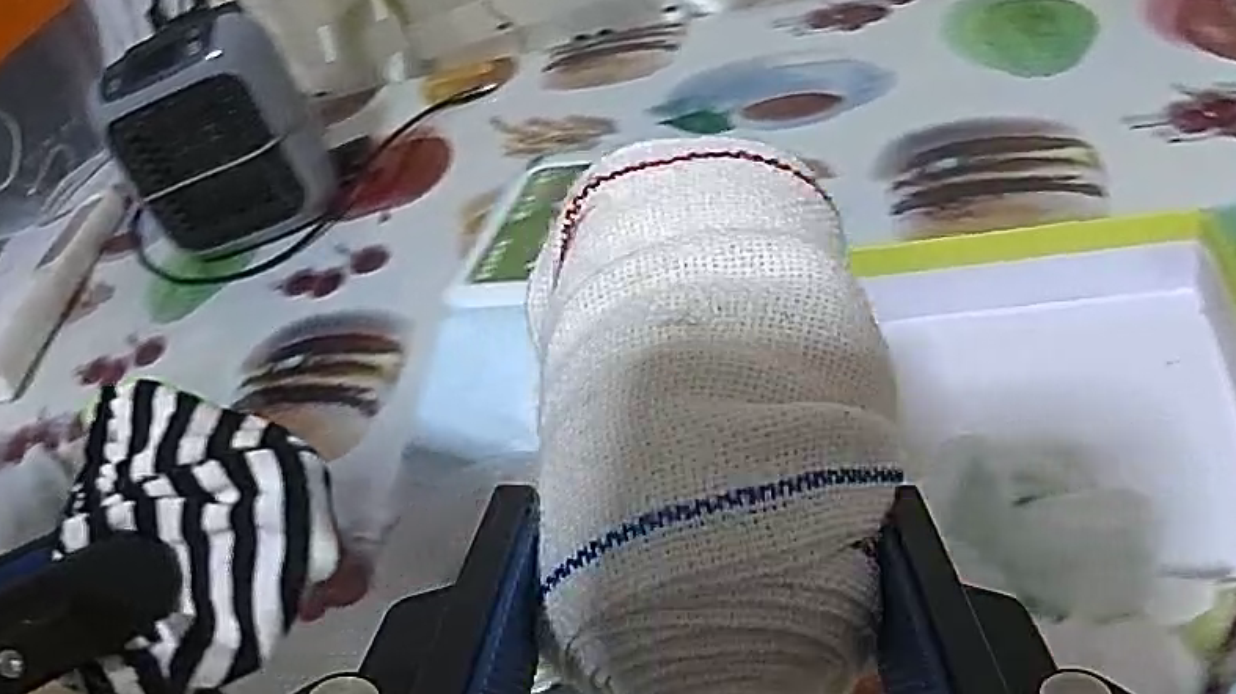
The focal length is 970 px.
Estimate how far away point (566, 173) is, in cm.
36.2
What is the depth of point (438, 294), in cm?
43.6
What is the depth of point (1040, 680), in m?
0.081
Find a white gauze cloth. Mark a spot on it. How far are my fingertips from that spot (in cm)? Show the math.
Where the fingertips would meet: pixel (703, 538), depth ≈ 12.9 cm
White gauze cloth: pixel (715, 377), depth ≈ 11.0 cm
Forward = object depth - fingertip depth = 11.0 - 12.9 = -1.9 cm
Right of the fingertips ≈ 0.1 cm
Down from the fingertips ≈ -2.4 cm
Straight-line distance = sqrt(forward^2 + right^2 + down^2) = sqrt((-1.9)^2 + 0.1^2 + (-2.4)^2) = 3.1 cm
